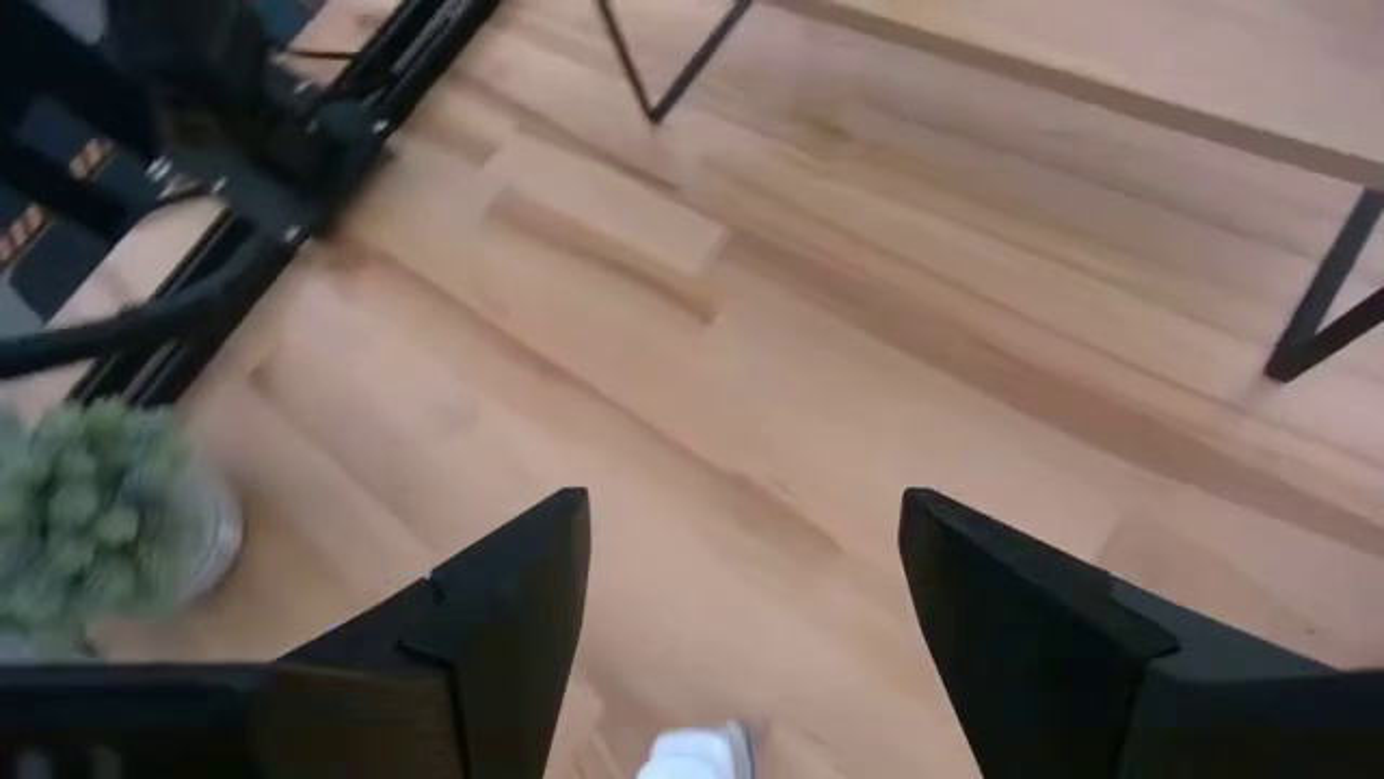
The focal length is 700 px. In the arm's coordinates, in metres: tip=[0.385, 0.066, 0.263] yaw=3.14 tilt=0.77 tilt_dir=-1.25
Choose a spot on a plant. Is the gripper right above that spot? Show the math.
Plant: at (94, 522)
Spot straight below the gripper: (870, 612)
Error right in the picture ≈ -0.393 m
Error up in the picture ≈ 0.045 m
Picture right, in the arm's axes = (cos(yaw), sin(yaw)) = (cos(3.14), sin(3.14)) = (-1.000, 0.002)
Picture up, in the arm's axes = (-sin(yaw), cos(yaw)) = (-0.002, -1.000)
Move = error right · picture right + error up · picture up = -0.393 · (-1.000, 0.002) + 0.045 · (-0.002, -1.000) = (0.393, -0.046) m
Goal = tip + move = (0.385, 0.066) + (0.393, -0.046) = (0.778, 0.020) m
Distance to move = √(0.393² + (-0.046)²) = 0.396 m
Lined up (within 0.02 m)? 0.396 ≥ 0.02, so no
